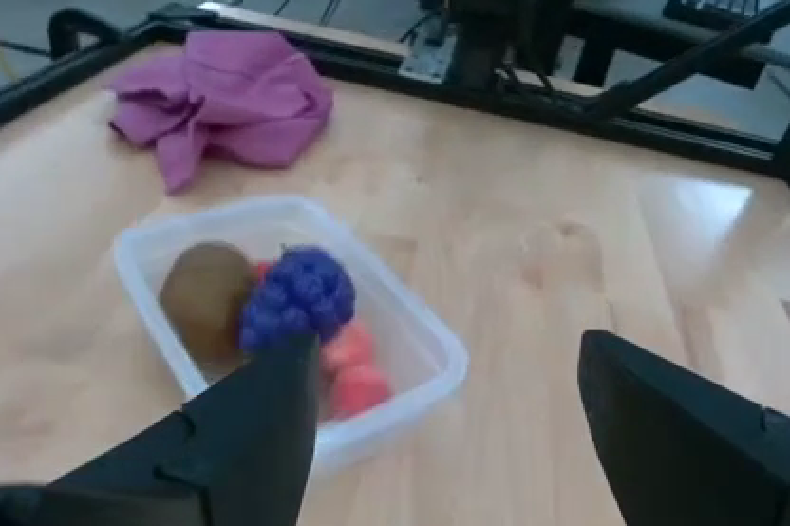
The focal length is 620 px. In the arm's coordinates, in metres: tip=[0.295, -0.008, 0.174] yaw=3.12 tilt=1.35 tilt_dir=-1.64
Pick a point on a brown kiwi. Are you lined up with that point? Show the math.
Brown kiwi: at (211, 278)
Going straight down, the gripper lands: below the image
Error right in the image: about -0.086 m
Error up in the image: about 0.174 m
Image right, in the arm's axes = (cos(yaw), sin(yaw)) = (cos(3.12), sin(3.12)) = (-1.000, 0.022)
Image up, in the arm's axes = (-sin(yaw), cos(yaw)) = (-0.022, -1.000)
Move = error right * image right + error up * image up = -0.086 * (-1.000, 0.022) + 0.174 * (-0.022, -1.000) = (0.082, -0.176) m
Target = tip + move = (0.295, -0.008) + (0.082, -0.176) = (0.377, -0.184) m
Distance to move = sqrt(0.082^2 + (-0.176)^2) = 0.194 m
Lined up (within 0.02 m)? 0.194 >= 0.02, so no
